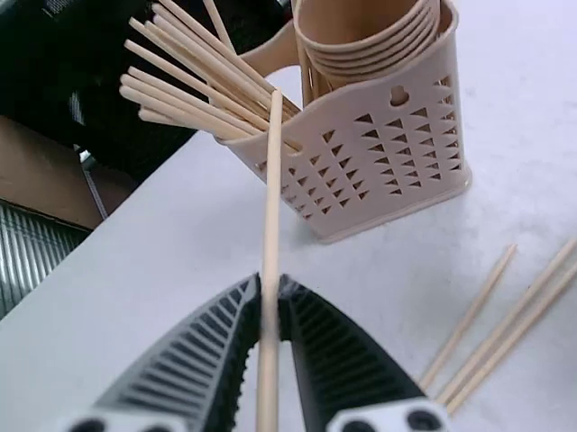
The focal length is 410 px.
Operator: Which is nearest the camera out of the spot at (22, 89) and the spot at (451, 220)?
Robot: The spot at (451, 220).
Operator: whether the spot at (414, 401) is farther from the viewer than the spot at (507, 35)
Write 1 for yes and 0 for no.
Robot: 0
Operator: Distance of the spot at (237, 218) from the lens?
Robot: 41.7 cm.
